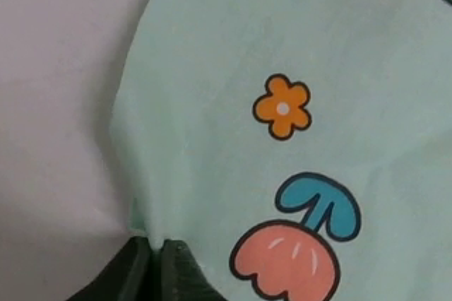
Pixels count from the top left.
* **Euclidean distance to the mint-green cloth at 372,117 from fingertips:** 7.1 centimeters.
